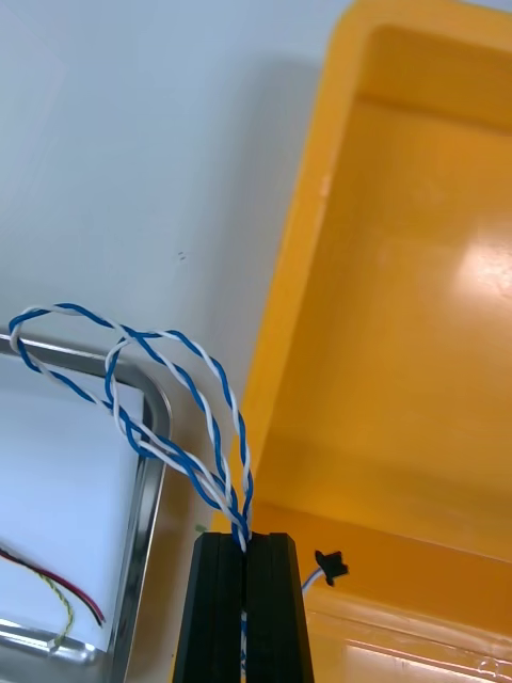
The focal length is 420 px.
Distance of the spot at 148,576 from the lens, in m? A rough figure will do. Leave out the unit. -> 0.31
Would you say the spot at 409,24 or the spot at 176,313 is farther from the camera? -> spot at 176,313
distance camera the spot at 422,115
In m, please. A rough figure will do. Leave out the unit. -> 0.25
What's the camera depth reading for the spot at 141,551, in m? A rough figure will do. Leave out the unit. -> 0.27
